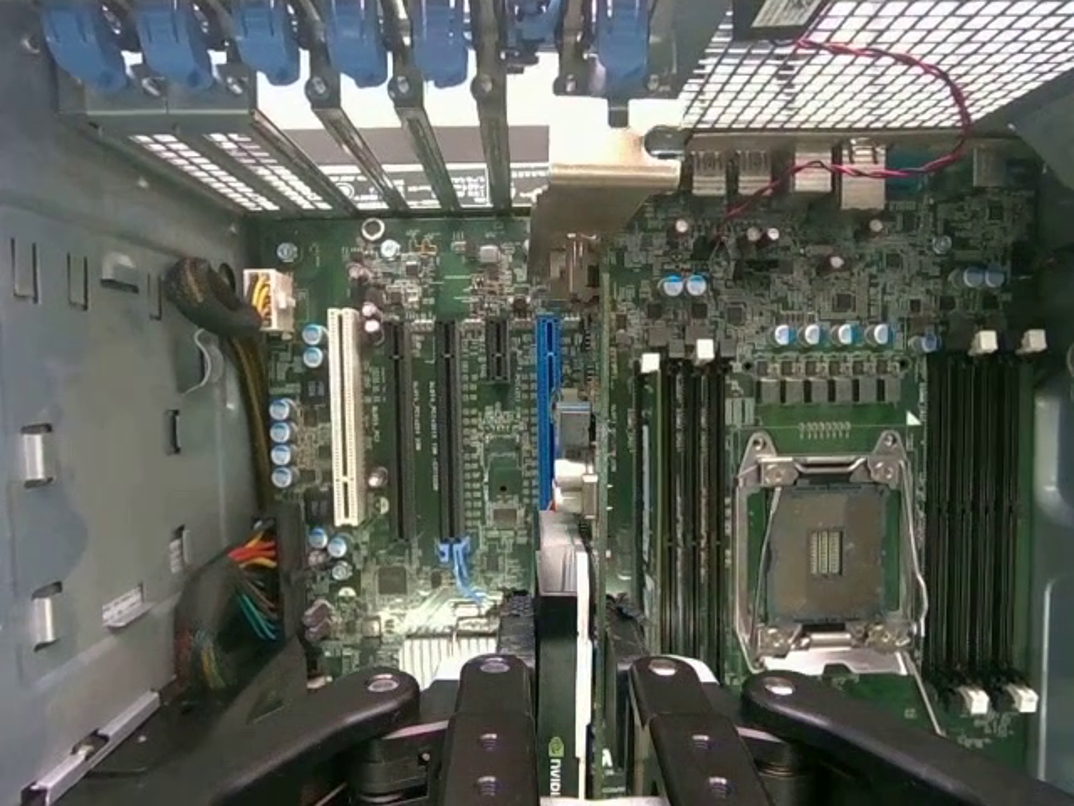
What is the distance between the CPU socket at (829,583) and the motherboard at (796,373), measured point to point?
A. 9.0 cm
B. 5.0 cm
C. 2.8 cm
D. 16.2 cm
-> A. 9.0 cm
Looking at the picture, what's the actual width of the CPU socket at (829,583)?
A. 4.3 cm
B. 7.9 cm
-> B. 7.9 cm
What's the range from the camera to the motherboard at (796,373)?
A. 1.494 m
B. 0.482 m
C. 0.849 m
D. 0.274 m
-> D. 0.274 m
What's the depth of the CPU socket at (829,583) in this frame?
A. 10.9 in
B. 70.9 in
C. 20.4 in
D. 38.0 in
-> A. 10.9 in
